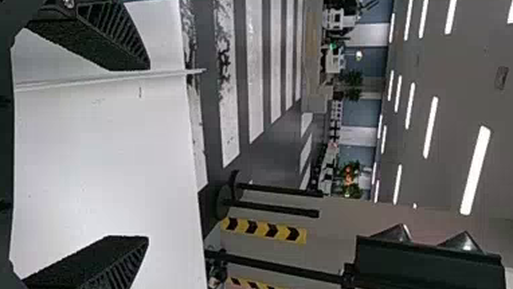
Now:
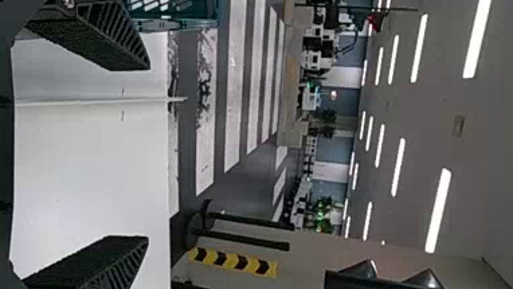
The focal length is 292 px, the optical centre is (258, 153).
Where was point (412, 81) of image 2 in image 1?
[447, 32]
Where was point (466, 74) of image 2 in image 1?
[511, 19]
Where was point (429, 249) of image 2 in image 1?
[464, 211]
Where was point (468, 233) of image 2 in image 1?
[508, 193]
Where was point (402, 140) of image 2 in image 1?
[434, 98]
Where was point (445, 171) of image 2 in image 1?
[483, 129]
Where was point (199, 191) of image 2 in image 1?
[226, 163]
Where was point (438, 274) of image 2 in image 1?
[475, 237]
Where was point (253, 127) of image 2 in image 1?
[276, 95]
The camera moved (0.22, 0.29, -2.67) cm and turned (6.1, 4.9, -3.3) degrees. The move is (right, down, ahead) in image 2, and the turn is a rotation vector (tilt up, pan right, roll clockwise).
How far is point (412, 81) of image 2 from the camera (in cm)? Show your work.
Match in image 1: (447, 32)
Lens distortion: small
Without the rotation = (447, 32) rotated by (-6.1, -4.9, 3.3) degrees = (413, 81)
Shift in x = 413 - 412 = 1 px, too small to triangulate
Estimated depth ≈ 577.0 cm
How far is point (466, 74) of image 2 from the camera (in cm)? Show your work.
Match in image 1: (511, 19)
Lens distortion: small
Without the rotation = (511, 19) rotated by (-6.1, -4.9, 3.3) degrees = (468, 75)
Shift in x = 468 - 466 = 2 px, too small to triangulate
Estimated depth ≈ 351.0 cm
